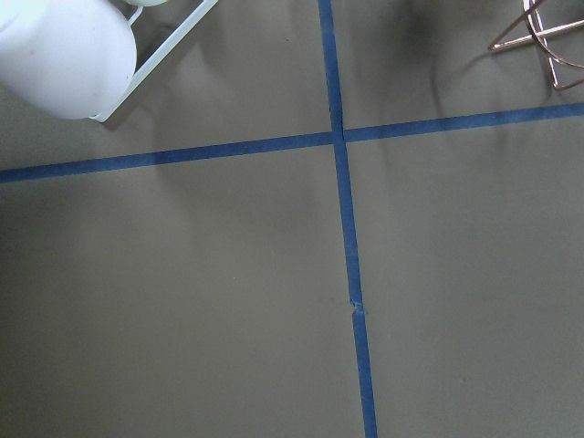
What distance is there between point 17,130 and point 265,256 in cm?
22.1

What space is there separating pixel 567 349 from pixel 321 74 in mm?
291

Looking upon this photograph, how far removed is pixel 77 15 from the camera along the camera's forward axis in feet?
0.647

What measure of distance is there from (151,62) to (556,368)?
0.396 metres

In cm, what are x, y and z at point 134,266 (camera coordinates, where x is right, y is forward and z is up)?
(-12.6, 34.0, -3.6)

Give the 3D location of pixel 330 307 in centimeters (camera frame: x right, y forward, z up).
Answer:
(3.0, 33.8, -6.9)

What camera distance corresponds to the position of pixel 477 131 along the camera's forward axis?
1.077 ft

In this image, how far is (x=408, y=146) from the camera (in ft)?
1.082

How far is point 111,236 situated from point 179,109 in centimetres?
11.5

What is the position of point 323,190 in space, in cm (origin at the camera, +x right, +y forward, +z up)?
(2.4, 33.3, 2.5)

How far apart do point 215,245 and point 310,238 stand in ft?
0.248

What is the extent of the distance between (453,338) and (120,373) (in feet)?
0.883

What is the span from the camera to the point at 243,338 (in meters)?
0.341

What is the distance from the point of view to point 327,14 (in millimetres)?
326

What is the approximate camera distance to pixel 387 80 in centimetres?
32.8

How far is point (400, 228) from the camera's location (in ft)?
1.094

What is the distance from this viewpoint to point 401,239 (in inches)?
13.14

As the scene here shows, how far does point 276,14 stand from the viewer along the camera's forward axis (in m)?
0.327
